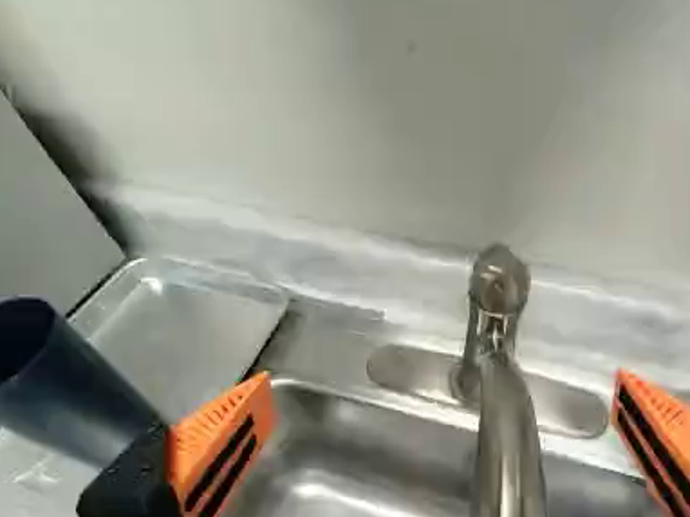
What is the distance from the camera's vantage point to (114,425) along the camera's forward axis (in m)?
0.424

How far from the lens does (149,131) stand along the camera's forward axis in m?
0.537

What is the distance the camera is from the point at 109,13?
444 mm

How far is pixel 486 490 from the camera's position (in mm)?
201

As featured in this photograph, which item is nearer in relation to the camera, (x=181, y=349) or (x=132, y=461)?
(x=132, y=461)

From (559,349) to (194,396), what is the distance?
406 millimetres

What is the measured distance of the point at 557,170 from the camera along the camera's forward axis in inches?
13.79

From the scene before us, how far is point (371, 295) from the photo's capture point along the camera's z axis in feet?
1.757

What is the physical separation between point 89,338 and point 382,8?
498 mm

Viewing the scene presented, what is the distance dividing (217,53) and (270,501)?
52.2 cm

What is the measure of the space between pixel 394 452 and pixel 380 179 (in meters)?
0.325

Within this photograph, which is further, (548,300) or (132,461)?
(548,300)

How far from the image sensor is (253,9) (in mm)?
377

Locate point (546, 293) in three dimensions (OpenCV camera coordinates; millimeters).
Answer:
(210, 37, 421)

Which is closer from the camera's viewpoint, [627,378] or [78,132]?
[627,378]

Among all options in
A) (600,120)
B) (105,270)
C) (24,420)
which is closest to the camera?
(600,120)

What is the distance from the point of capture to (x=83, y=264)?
1.900 feet

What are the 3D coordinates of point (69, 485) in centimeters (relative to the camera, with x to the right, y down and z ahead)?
(-25.5, 21.6, 45.7)

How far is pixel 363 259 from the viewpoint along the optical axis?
0.502m

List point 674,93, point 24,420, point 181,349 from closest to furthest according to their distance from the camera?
point 674,93
point 24,420
point 181,349

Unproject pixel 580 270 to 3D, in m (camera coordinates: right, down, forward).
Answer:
(0.245, 0.012, 0.412)

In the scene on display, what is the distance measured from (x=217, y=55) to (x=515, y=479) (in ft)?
1.360

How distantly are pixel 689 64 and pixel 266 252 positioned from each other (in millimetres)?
463
